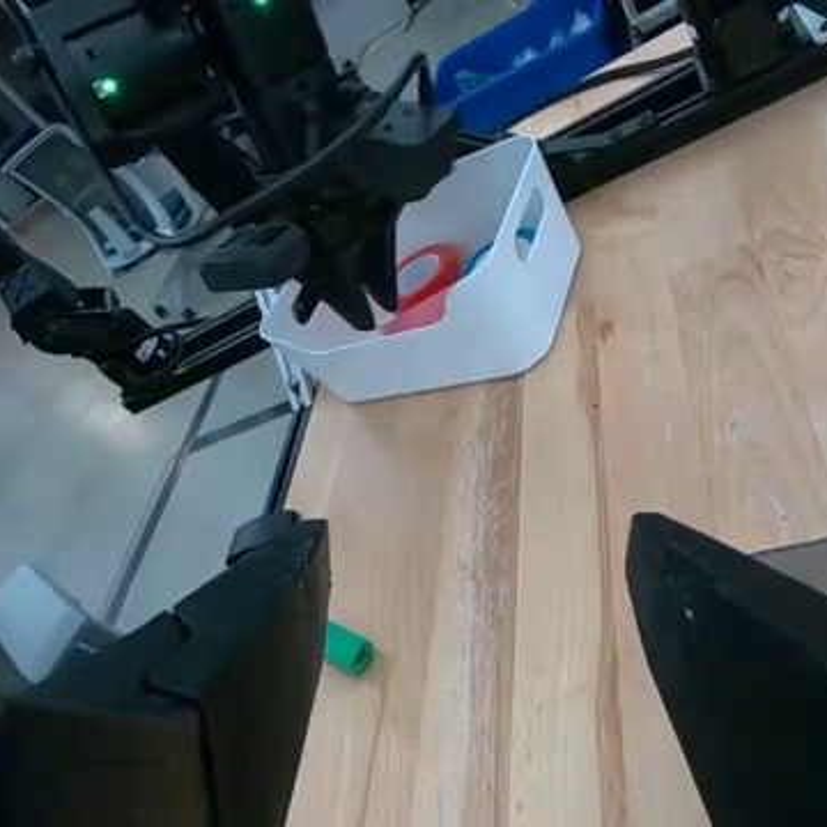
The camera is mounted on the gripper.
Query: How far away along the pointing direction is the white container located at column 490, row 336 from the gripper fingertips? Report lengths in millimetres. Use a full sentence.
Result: In the pointing direction, the distance still to close between the jaws and the white container located at column 490, row 336 is 329 millimetres.
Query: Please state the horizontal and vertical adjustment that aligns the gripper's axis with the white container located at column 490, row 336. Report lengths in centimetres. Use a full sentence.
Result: The in-plane displacement from the gripper axis to the white container located at column 490, row 336 amounts to 3.9 centimetres right and 5.2 centimetres down.
